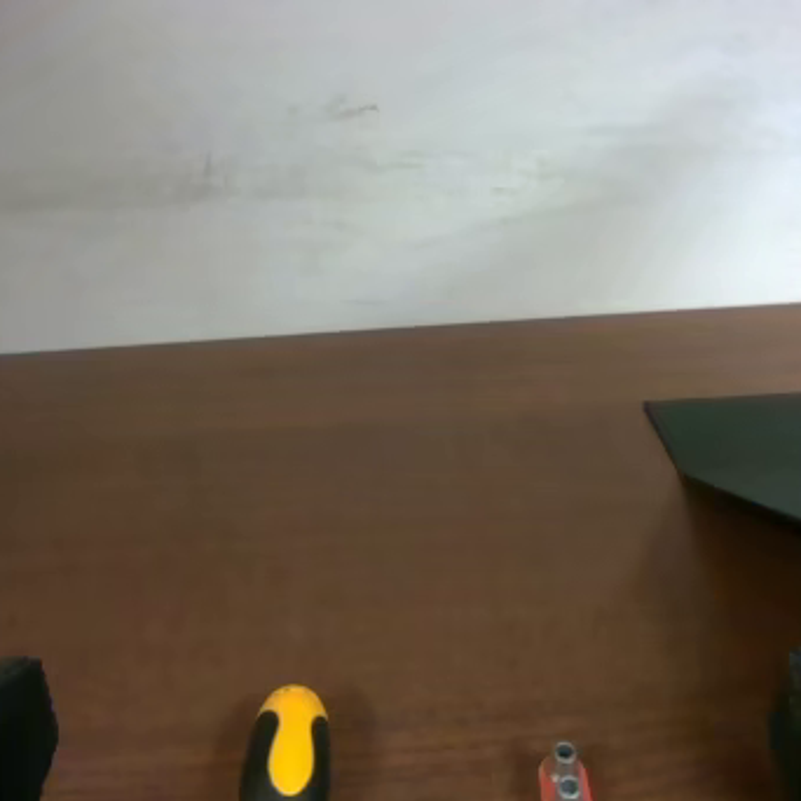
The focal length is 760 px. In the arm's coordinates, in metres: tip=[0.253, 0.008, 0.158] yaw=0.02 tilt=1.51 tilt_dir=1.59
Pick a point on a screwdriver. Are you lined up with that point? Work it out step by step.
Screwdriver: pixel (286, 764)
Where the gripper would land if it went straight down: below the image
Gap right in the image ≈ -0.049 m
Gap up in the image ≈ 0.093 m
Image right, in the arm's axes = (cos(yaw), sin(yaw)) = (cos(0.02), sin(0.02)) = (1.000, 0.020)
Image up, in the arm's axes = (-sin(yaw), cos(yaw)) = (-0.020, 1.000)
Move = gap right * image right + gap up * image up = -0.049 * (1.000, 0.020) + 0.093 * (-0.020, 1.000) = (-0.051, 0.092) m
Target = tip + move = (0.253, 0.008) + (-0.051, 0.092) = (0.202, 0.100) m
Length of the move = sqrt((-0.051)^2 + 0.092^2) = 0.105 m
Lined up (within 0.02 m)? 0.105 >= 0.02, so no
